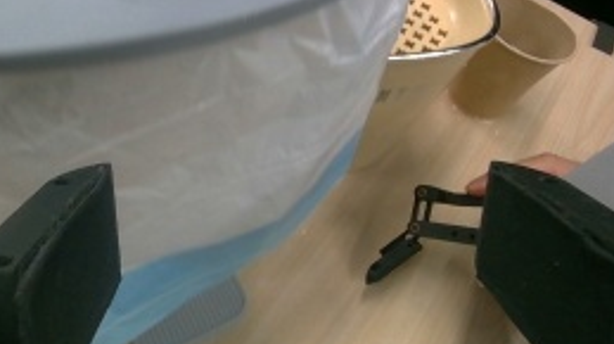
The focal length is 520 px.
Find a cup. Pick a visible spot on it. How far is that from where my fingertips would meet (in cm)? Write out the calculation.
Where the fingertips would meet: at (292, 195), depth ≈ 11.4 cm
Cup: at (491, 93), depth ≈ 40.6 cm
Forward = object depth - fingertip depth = 40.6 - 11.4 = 29.2 cm
Right of the fingertips ≈ 18.3 cm
Down from the fingertips ≈ -6.1 cm
Total distance = sqrt(forward^2 + right^2 + down^2) = sqrt(29.2^2 + 18.3^2 + (-6.1)^2) = 35.0 cm
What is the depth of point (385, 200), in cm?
37.9
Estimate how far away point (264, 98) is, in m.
0.14
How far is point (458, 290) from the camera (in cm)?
34.8
